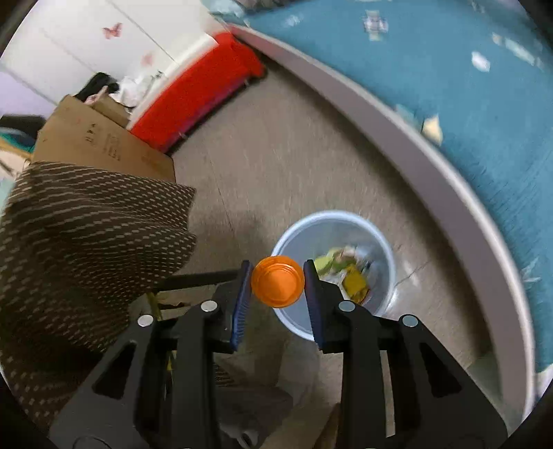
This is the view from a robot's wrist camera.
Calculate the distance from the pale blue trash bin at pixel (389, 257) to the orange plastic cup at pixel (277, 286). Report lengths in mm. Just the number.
287
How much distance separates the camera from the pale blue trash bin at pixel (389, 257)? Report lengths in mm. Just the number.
322
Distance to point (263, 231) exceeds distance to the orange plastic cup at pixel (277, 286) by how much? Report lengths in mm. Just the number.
649
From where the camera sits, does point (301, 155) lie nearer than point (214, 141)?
yep
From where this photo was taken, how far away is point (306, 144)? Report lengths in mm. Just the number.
792
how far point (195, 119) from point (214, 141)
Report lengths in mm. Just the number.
211
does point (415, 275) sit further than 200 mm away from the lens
yep
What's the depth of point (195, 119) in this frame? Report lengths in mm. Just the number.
1078
